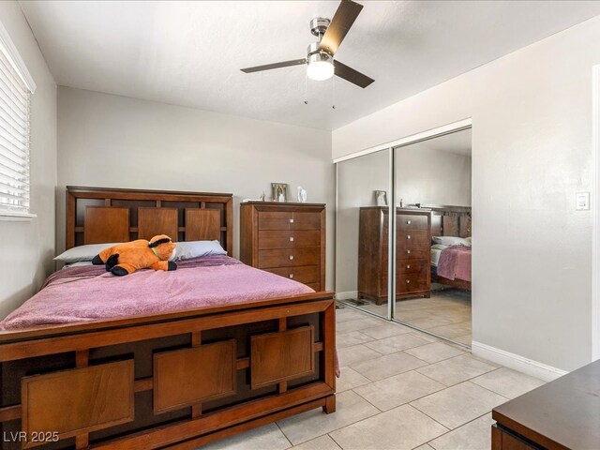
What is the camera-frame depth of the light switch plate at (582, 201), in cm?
210.7
